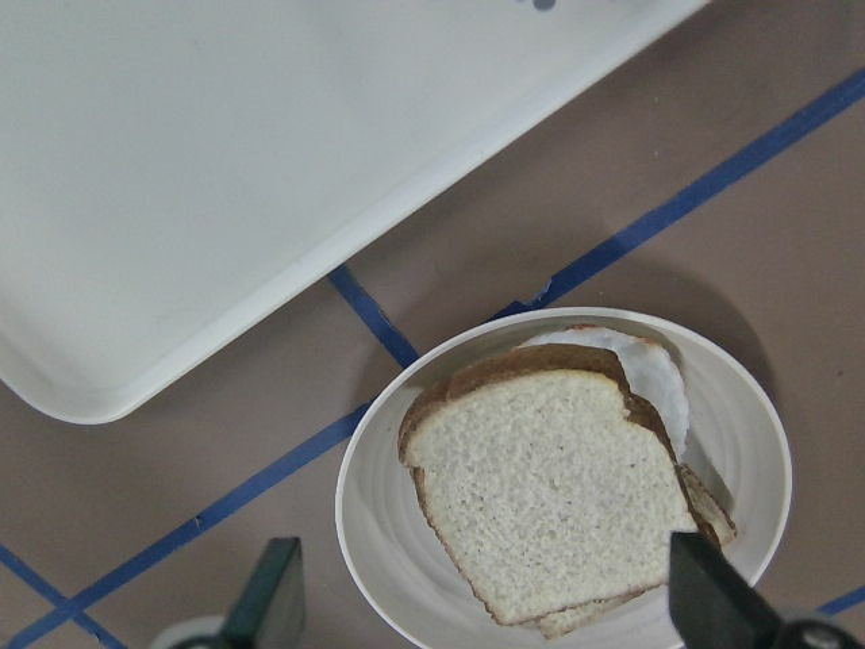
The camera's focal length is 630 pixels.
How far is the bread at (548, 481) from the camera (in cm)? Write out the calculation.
Physical size ≈ 10.2 cm
Edge pixels: (434, 529), (664, 434)
Size in the image = √((664 - 434)² + (529 - 434)²) = 249 px
Distance from the camera = focal length · physical size / size in the image = 630 · 10.2 / 249 = 25.8 cm
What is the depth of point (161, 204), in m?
0.252
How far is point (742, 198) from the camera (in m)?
0.249
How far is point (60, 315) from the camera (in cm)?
27.0
